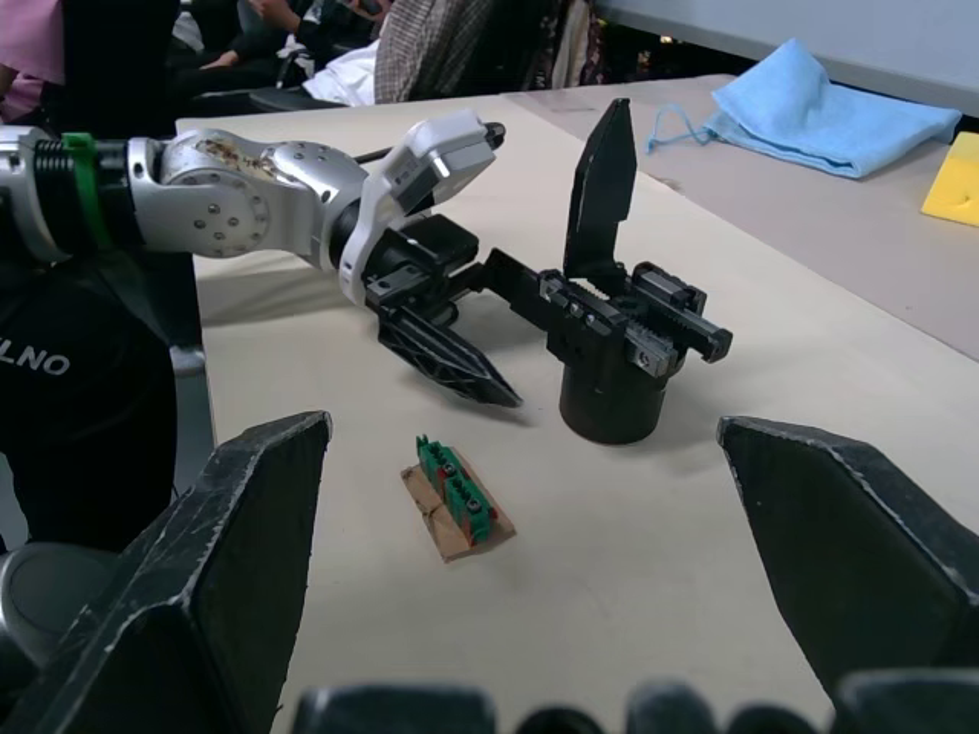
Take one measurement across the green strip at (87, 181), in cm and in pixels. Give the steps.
Real span ≈ 5.4 cm
Opposite edges: (76, 134), (105, 249)
Span in the image = √((105 − 76)² + (249 − 134)²) = 119 px
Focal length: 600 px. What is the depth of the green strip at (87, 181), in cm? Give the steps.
Distance = focal length × real span / span in the image = 600 × 5.4 / 119 = 27.2 cm
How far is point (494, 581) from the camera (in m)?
0.21
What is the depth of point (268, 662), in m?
0.07
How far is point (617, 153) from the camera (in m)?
0.23
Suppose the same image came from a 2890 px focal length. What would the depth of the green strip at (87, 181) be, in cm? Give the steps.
Distance = focal length × real span / span in the image = 2890 × 5.4 / 119 = 131.1 cm
